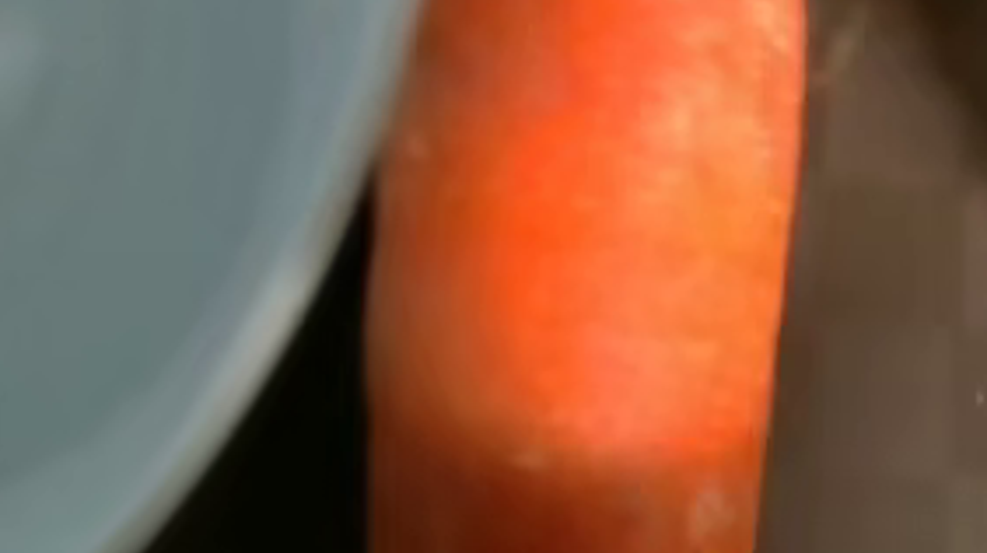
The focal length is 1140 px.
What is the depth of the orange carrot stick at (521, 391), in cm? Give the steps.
True span ≈ 2.7 cm
Edge pixels: (370, 375), (767, 419)
Apparent span = sqrt((767 - 370)^2 + (419 - 375)^2) = 399 px
Distance from the camera = focal length * true span / apparent span = 1140 * 2.7 / 399 = 7.7 cm
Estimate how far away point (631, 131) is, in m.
0.072
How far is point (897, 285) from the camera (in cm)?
9.8
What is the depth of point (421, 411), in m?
0.074
